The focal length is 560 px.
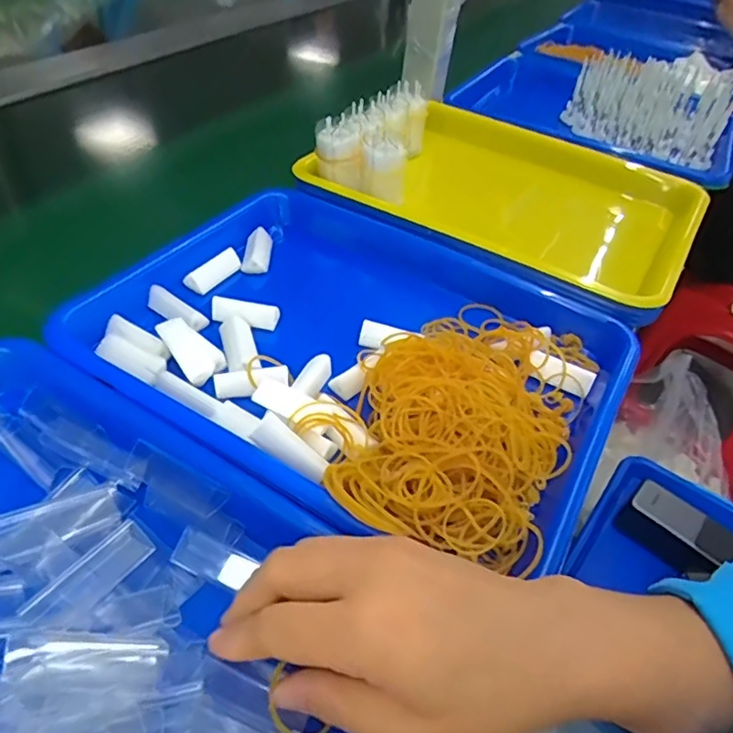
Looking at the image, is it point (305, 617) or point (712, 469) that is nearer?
point (305, 617)

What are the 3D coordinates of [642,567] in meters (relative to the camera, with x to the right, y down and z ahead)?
(0.322, 0.234, 0.655)

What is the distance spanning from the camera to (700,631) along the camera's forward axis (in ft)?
0.767

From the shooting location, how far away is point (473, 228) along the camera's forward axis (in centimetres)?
72.2

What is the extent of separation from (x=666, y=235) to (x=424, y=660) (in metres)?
0.576

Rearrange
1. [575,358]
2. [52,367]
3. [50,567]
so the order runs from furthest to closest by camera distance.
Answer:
[575,358]
[52,367]
[50,567]

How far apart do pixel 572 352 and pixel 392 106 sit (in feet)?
0.954

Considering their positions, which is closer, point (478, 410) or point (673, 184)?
point (478, 410)

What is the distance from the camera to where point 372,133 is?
1.536ft

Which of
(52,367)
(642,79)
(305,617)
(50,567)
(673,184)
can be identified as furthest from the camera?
(642,79)

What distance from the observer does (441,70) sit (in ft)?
2.100

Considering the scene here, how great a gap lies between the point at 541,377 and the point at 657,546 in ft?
1.293

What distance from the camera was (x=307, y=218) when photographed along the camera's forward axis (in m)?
0.483

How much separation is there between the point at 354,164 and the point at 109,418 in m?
0.293

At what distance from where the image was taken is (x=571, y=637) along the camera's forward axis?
206mm

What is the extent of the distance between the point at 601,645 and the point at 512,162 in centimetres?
53.2

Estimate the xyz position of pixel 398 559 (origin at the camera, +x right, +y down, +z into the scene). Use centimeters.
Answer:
(1.2, 7.3, 21.2)

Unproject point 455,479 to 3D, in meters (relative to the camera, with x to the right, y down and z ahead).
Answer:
(0.048, 0.061, 0.305)

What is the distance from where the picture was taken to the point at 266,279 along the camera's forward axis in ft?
1.472

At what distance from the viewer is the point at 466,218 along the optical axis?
719 millimetres

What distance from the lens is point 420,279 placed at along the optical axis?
463mm

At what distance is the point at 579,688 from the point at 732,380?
67.54 inches

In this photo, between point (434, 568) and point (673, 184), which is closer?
point (434, 568)
